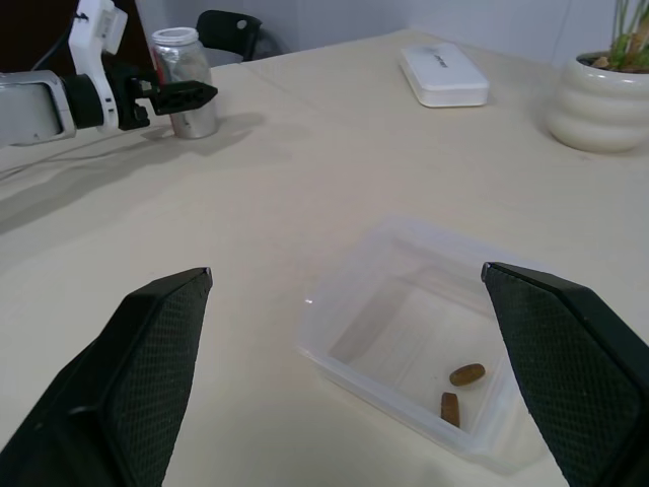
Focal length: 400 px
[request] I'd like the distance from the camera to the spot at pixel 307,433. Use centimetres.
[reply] 20 centimetres
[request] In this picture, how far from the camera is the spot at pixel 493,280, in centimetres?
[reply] 10 centimetres
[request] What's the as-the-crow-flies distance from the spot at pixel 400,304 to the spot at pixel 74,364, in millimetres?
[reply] 228 millimetres
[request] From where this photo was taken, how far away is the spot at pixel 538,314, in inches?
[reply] 3 inches
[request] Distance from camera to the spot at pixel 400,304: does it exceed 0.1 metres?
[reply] yes
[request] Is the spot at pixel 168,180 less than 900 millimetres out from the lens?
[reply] yes
